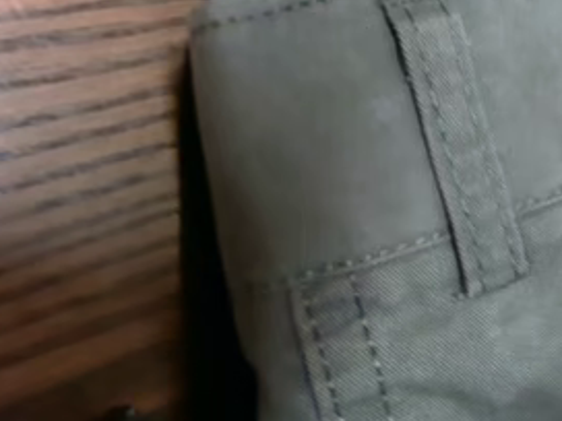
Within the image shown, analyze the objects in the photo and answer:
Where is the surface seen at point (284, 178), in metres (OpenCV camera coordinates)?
(0.001, -0.004, 0.092)

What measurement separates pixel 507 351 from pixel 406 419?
0.02m

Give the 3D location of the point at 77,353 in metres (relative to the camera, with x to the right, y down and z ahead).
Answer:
(-0.028, 0.020, 0.104)

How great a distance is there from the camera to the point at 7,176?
0.338 feet

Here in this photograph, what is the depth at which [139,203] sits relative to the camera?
0.11 metres

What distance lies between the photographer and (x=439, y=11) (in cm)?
9.5

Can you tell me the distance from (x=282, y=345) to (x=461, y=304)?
26 millimetres

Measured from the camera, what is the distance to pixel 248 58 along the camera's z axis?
0.09 meters

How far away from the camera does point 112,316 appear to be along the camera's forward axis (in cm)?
10.6

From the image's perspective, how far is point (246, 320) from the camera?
3.71 inches

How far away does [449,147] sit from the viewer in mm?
95

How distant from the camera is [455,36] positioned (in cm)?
9.5

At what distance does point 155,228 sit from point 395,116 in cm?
4.1

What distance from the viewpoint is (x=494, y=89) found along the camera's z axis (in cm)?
9.7

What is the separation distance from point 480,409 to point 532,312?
17 millimetres

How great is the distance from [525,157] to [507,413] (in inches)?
1.53

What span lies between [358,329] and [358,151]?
25mm

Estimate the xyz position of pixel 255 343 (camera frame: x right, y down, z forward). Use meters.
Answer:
(-0.003, 0.018, 0.094)
